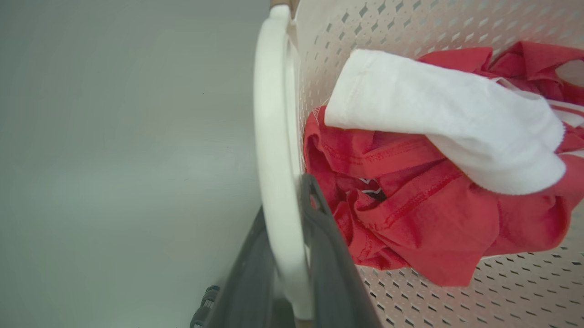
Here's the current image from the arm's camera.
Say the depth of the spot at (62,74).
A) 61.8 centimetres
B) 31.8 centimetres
B
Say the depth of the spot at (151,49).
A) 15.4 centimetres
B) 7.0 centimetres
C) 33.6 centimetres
C
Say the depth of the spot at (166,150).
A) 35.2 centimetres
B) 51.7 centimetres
A
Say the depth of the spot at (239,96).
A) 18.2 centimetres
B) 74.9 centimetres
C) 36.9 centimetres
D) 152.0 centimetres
C
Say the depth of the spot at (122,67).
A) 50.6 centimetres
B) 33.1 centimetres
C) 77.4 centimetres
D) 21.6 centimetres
B
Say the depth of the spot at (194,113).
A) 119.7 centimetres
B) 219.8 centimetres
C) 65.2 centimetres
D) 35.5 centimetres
D
